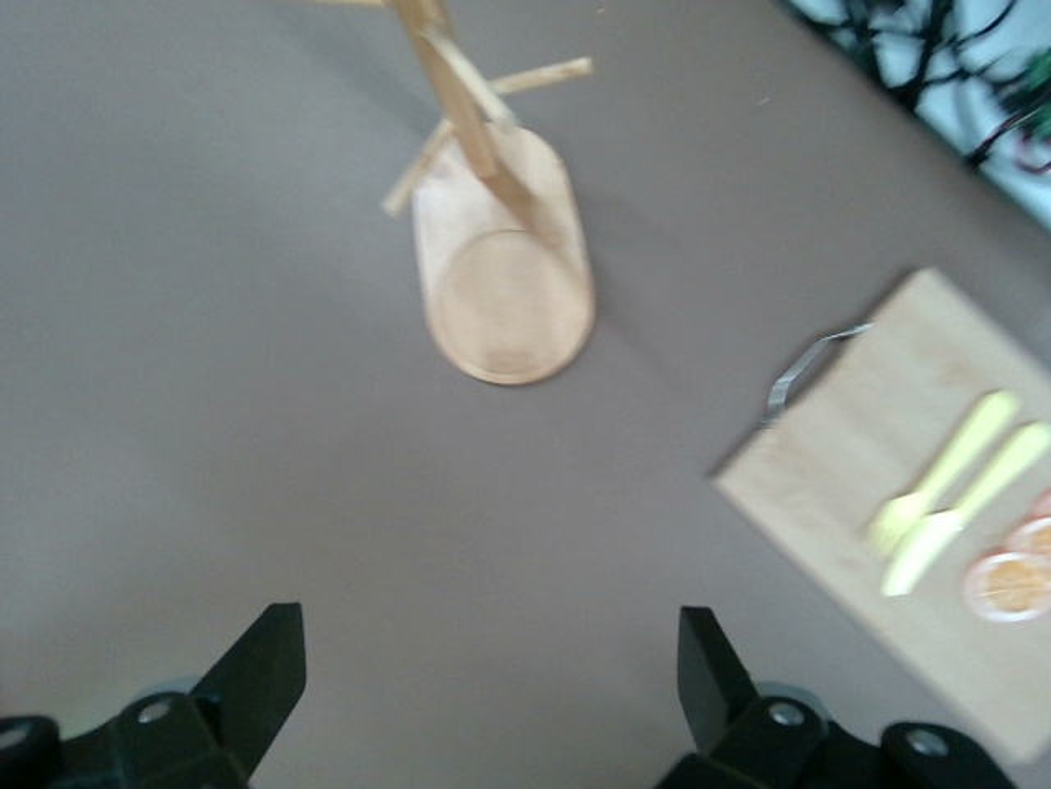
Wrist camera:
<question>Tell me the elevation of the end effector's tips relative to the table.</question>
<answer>Approximately 14.8 inches</answer>
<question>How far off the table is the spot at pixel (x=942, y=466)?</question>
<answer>Approximately 0.9 inches</answer>
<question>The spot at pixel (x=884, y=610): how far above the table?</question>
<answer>Approximately 0.6 inches</answer>
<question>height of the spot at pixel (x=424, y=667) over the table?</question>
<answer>Approximately 0.0 inches</answer>
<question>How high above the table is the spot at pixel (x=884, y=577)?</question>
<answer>Approximately 0.7 inches</answer>
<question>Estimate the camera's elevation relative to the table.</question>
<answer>Approximately 21.2 inches</answer>
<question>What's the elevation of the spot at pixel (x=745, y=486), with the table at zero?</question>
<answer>Approximately 0.6 inches</answer>
